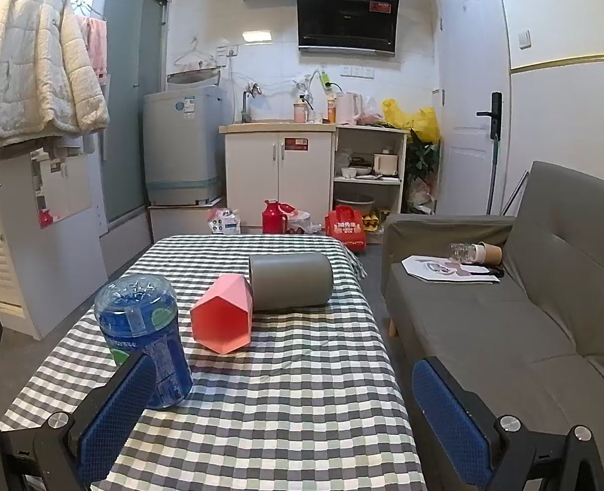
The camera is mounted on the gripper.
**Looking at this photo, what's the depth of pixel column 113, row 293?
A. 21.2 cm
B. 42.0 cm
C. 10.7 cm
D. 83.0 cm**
A

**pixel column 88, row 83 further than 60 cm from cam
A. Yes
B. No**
A

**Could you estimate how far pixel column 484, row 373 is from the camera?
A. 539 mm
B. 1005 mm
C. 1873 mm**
A

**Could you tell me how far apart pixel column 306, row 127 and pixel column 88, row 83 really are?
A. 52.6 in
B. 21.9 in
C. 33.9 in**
A

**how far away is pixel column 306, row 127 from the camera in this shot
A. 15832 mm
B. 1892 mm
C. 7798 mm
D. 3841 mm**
B

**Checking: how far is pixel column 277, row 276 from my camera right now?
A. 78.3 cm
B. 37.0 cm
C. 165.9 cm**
B

